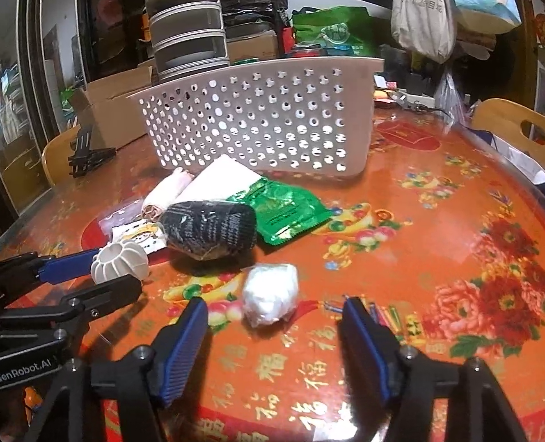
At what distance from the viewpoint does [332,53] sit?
3.019 ft

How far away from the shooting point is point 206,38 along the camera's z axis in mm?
587

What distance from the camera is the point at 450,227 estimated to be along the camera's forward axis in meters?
0.173

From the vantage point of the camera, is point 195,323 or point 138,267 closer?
point 195,323

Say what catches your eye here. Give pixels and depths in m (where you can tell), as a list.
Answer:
- white perforated basket [262,114]: 0.217 m
- white ribbed ball [119,261]: 0.136 m
- green packet [281,209]: 0.196 m
- clear bag [209,230]

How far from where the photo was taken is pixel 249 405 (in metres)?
0.094

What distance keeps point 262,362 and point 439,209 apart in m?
0.197

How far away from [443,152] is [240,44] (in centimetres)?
99.2

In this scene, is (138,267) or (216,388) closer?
(216,388)

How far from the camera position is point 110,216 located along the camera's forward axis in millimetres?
227

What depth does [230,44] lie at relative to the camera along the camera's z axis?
0.921m

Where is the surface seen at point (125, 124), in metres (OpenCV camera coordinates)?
(-0.382, -0.259, 0.545)

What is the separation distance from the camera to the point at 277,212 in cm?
19.5

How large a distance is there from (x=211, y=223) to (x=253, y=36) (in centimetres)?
109.5

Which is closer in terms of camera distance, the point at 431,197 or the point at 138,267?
the point at 138,267

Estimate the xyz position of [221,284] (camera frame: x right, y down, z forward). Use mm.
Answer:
(-33, 41, 159)

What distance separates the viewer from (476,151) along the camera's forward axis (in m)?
0.312

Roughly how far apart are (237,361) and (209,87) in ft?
0.751
